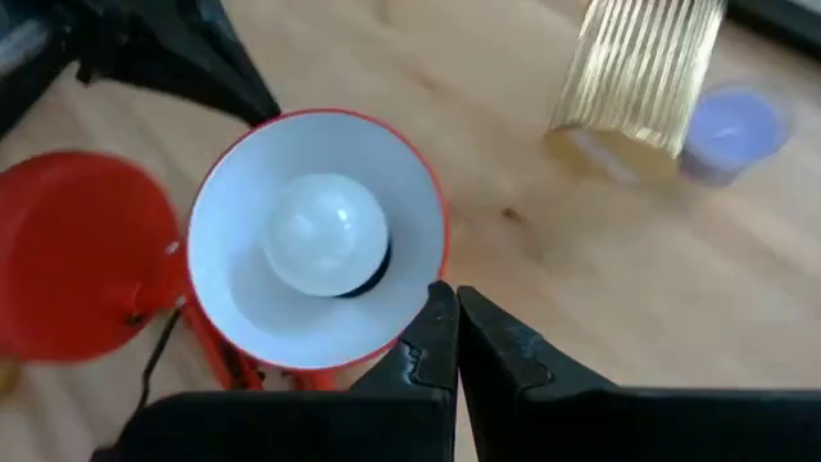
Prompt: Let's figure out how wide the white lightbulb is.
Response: Roughly 5.7 centimetres.

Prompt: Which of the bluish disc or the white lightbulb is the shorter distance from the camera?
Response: The white lightbulb.

